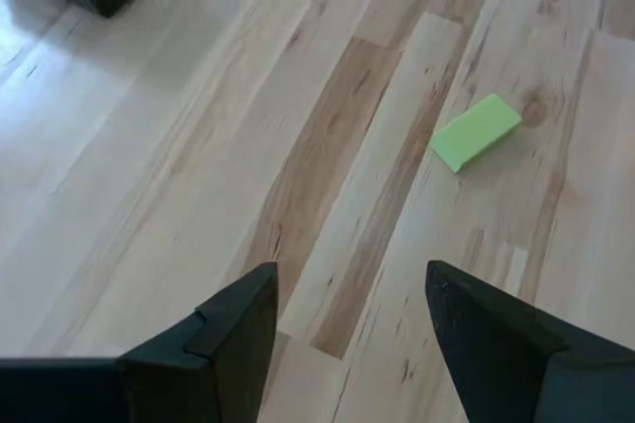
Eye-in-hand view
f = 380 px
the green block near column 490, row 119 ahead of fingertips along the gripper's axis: 0.178 m
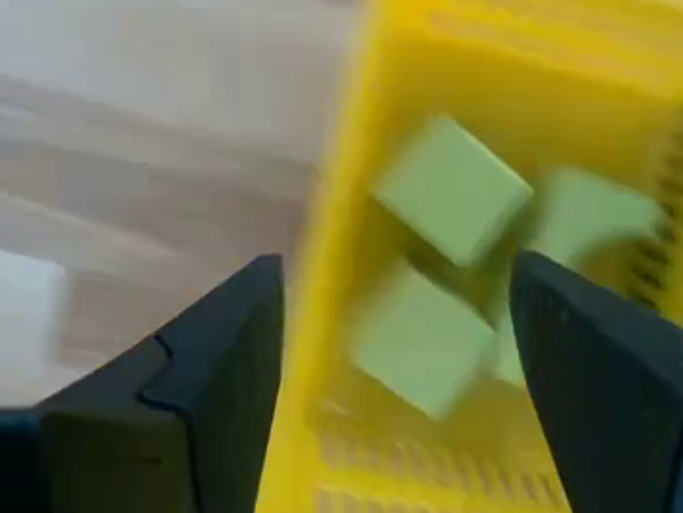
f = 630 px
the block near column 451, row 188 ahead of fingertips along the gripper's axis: 0.059 m
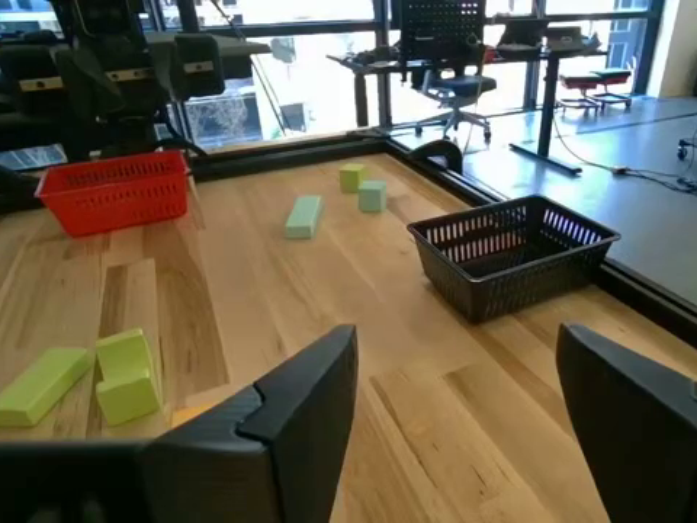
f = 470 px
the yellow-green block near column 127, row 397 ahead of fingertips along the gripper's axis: 0.150 m
